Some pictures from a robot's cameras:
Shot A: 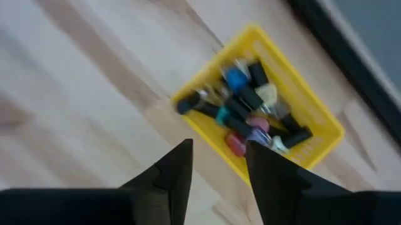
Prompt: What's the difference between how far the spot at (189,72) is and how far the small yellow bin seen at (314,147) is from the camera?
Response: About 3.2 cm.

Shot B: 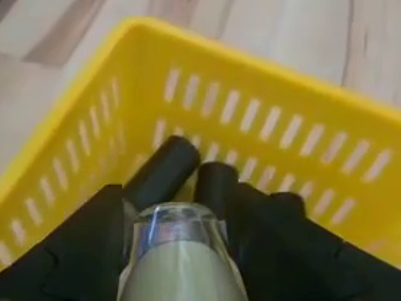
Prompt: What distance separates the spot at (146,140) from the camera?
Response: About 17.4 cm.

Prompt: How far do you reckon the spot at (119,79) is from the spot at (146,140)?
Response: About 3.1 cm.

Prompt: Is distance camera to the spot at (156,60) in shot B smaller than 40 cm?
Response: Yes.

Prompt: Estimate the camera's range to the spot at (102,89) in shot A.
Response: About 23.8 cm.

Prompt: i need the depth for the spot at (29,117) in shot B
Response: About 19.1 cm.

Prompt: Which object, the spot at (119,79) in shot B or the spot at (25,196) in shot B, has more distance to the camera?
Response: The spot at (119,79) in shot B.

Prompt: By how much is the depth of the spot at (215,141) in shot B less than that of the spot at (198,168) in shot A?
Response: 8.7 cm.

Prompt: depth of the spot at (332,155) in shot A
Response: About 27.2 cm.

